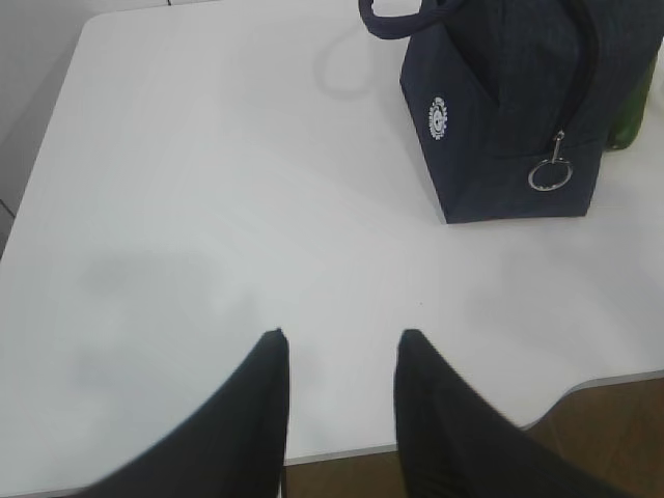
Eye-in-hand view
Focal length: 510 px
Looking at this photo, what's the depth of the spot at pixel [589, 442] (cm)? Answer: approx. 33.5 cm
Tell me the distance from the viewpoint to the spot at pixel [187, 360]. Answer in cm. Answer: approx. 39.2 cm
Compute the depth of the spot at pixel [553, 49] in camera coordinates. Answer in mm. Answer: approx. 328 mm
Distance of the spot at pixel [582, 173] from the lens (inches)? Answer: approx. 15.7 in
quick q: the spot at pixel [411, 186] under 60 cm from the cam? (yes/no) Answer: yes
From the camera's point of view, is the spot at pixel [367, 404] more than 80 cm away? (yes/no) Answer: no
